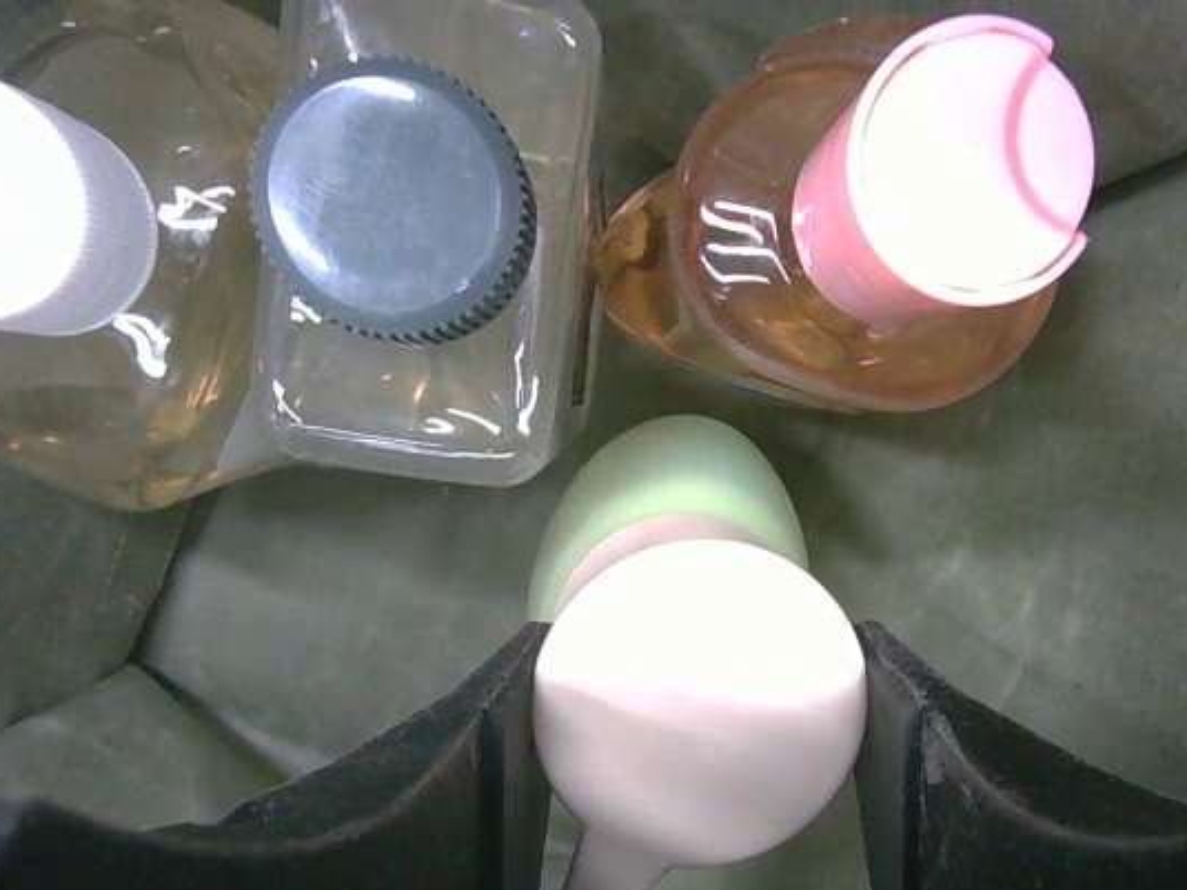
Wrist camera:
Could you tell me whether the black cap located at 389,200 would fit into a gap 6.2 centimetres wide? yes
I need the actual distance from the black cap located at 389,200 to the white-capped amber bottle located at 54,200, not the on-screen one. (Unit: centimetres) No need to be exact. 4
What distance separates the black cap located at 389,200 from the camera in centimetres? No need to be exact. 11
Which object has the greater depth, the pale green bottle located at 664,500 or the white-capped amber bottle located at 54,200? pale green bottle
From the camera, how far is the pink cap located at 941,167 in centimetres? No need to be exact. 9
